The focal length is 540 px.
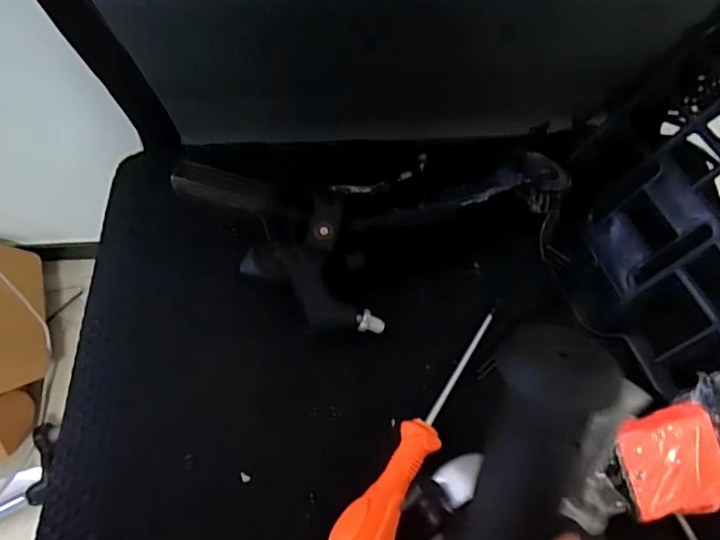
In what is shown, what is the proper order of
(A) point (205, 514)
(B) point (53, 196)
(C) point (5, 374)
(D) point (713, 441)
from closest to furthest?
(D) point (713, 441) → (A) point (205, 514) → (C) point (5, 374) → (B) point (53, 196)

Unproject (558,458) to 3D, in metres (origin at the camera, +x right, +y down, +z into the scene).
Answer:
(0.064, 0.061, 0.175)

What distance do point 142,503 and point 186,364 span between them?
8.4 cm

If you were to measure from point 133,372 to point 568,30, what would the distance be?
0.559 m

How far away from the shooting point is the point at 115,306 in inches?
14.55

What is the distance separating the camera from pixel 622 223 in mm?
344

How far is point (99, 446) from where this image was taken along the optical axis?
0.332 meters

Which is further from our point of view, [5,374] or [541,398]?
[5,374]

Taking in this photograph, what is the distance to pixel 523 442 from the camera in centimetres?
17.1

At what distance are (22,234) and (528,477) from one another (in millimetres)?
923

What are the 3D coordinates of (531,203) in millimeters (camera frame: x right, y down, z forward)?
(114, -44, 360)

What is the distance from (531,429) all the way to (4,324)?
2.629ft

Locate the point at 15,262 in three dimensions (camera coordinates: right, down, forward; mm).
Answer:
(-508, -11, 808)

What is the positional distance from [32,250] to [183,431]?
0.686 meters

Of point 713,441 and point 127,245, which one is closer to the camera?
point 713,441

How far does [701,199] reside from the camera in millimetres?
305

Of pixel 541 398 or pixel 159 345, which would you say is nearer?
pixel 541 398

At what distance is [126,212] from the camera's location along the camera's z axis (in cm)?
40.6

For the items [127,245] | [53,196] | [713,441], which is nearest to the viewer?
[713,441]

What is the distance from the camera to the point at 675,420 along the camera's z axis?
290 millimetres

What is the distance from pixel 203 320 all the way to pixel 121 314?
5.7cm

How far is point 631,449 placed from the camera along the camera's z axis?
28.9 centimetres

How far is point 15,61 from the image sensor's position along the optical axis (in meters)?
0.774
